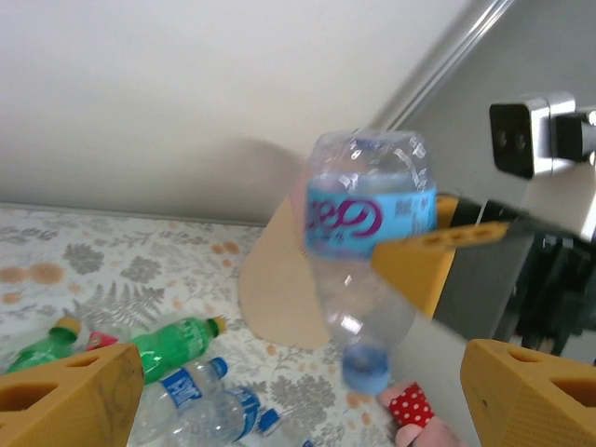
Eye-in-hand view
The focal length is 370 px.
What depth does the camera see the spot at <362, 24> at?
69.8 centimetres
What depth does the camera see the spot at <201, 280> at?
68.6 centimetres
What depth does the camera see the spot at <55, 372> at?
7.6 centimetres
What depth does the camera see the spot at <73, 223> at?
60.5 centimetres
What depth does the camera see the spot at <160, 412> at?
42.7 centimetres
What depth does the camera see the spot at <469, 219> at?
22.7 centimetres
